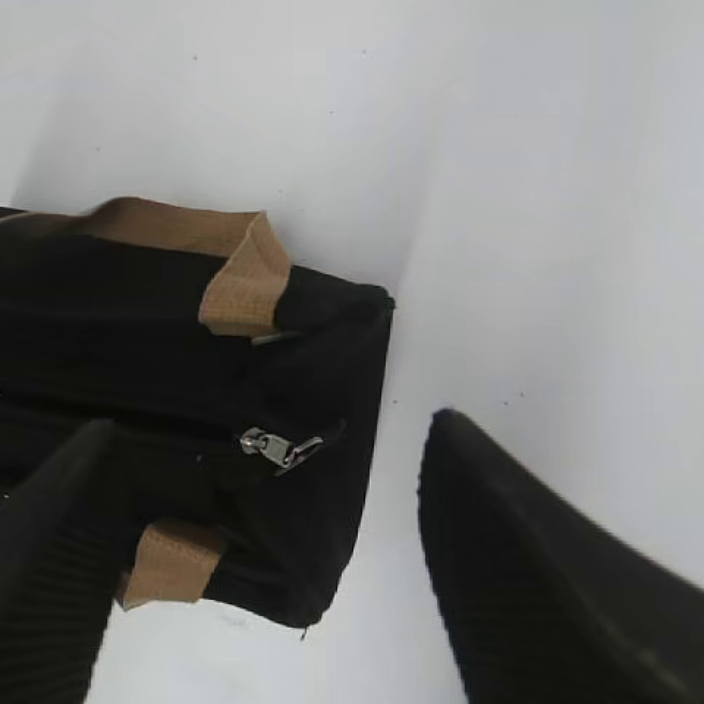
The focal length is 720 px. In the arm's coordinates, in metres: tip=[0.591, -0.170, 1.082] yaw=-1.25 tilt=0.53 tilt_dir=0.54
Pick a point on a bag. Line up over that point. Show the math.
Bag: pixel (166, 321)
Going straight down, the gripper lands at: (320, 426)
Gap right in the image ≈ -0.050 m
Gap up in the image ≈ 0.038 m
Image right, in the arm's axes = (cos(yaw), sin(yaw)) = (cos(-1.25), sin(-1.25)) = (0.315, -0.949)
Image up, in the arm's axes = (-sin(yaw), cos(yaw)) = (0.949, 0.315)
Move = gap right × image right + gap up × image up = -0.050 × (0.315, -0.949) + 0.038 × (0.949, 0.315) = (0.020, 0.059) m
Goal = tip + move = (0.591, -0.170) + (0.020, 0.059) = (0.611, -0.111) m
Length of the move = √(0.020² + 0.059²) = 0.062 m
Lined up before moving (within 0.02 m)? 0.062 ≥ 0.02, so no
